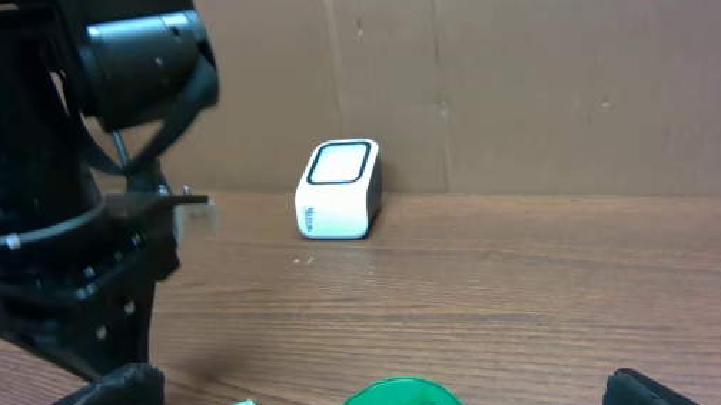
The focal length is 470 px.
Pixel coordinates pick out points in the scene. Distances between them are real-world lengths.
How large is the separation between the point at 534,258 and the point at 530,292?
0.06m

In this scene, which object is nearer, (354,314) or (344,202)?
(354,314)

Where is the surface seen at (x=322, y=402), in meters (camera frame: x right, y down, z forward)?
(-0.027, 0.146, 0.334)

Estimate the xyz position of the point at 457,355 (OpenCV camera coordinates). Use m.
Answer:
(0.076, 0.121, 0.357)

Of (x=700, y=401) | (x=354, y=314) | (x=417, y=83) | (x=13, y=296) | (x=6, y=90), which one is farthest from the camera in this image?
(x=417, y=83)

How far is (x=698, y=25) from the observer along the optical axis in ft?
1.54

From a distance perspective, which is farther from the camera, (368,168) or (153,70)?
(368,168)

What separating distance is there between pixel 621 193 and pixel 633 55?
0.17 m

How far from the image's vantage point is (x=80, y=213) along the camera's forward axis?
0.23 metres

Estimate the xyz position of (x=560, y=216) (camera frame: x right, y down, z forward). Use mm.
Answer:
(236, 17, 536)

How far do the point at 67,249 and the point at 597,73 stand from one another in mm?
536

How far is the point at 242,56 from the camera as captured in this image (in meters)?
0.70

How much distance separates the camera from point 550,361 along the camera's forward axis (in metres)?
0.34

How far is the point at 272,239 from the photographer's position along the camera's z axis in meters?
0.59

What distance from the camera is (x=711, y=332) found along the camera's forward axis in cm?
33.4

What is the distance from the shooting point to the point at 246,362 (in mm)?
387

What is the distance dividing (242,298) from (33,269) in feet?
0.88

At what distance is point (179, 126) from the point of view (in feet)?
0.82

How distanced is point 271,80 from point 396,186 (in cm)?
24.1

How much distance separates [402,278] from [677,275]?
0.25m

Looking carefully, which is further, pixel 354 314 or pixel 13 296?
pixel 354 314

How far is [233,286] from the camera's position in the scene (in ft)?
1.65

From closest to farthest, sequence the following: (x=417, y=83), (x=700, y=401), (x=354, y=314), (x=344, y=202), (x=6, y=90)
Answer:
1. (x=6, y=90)
2. (x=700, y=401)
3. (x=354, y=314)
4. (x=344, y=202)
5. (x=417, y=83)
